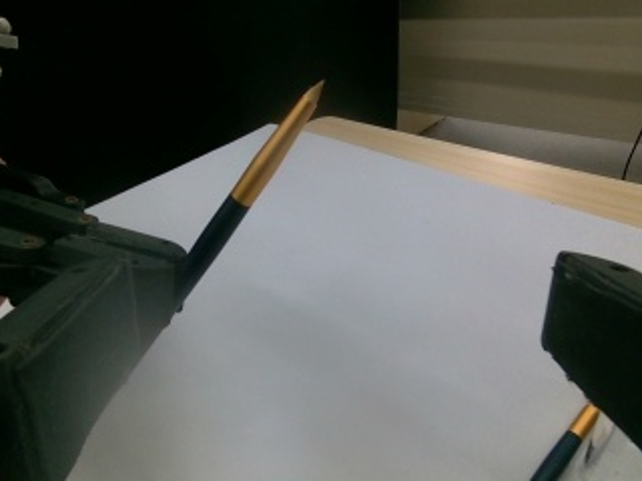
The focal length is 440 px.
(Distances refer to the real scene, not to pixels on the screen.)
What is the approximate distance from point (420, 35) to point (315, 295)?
155.3cm

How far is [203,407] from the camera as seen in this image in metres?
0.25

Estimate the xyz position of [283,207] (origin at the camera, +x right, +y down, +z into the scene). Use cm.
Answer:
(-3.7, -3.3, 42.9)

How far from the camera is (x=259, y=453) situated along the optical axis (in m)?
0.22

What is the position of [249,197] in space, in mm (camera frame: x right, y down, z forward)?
(-20, -12, 124)

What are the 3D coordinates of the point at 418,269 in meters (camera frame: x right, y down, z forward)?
(0.072, 0.021, 0.327)

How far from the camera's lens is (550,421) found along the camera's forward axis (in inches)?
8.67

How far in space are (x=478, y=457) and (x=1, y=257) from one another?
21.4 centimetres

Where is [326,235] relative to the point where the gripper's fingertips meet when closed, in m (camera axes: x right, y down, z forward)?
(0.001, -0.011, 0.266)

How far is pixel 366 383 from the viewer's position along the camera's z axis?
0.25 metres

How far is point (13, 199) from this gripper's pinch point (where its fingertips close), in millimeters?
133

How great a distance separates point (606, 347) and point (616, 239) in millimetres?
299

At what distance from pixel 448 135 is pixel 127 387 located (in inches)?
78.48

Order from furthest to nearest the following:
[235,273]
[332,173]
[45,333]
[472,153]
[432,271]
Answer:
1. [472,153]
2. [332,173]
3. [235,273]
4. [432,271]
5. [45,333]

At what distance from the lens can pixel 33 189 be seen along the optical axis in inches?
6.74

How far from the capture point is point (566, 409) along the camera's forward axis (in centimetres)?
22.4

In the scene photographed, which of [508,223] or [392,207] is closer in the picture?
[508,223]

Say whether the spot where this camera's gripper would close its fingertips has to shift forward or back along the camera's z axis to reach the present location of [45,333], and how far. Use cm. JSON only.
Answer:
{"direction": "back", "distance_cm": 5.4}

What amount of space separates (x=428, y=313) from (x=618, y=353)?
218mm

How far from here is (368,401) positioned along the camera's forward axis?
0.24 m

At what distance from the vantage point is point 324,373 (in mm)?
260

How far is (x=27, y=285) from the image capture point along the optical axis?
13.0 centimetres

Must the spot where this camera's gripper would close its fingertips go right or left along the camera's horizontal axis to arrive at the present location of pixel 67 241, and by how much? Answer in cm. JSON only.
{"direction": "left", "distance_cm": 8.4}

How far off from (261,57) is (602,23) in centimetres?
92.4

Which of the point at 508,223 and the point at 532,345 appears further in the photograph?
the point at 508,223

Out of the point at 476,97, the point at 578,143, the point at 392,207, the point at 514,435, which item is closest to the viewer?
the point at 514,435

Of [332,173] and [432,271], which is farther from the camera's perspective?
[332,173]
